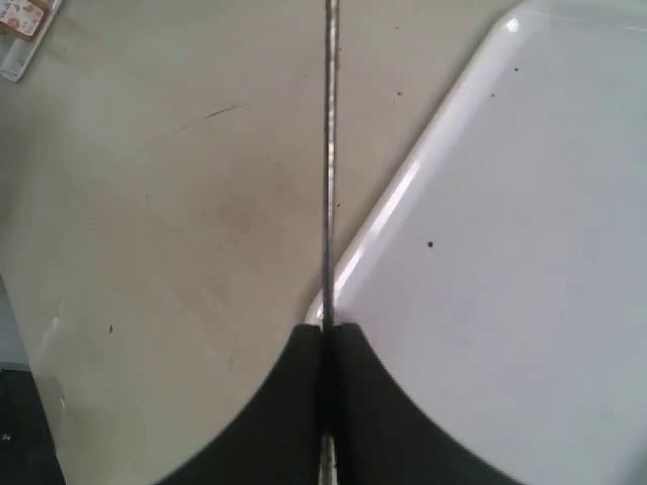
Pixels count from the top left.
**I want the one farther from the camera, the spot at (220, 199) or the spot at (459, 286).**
spot at (220, 199)

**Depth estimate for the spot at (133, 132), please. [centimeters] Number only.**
58.9

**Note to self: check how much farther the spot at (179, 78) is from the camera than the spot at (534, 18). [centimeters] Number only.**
27.1

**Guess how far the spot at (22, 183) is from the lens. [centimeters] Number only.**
76.4

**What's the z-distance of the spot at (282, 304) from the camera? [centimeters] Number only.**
34.8

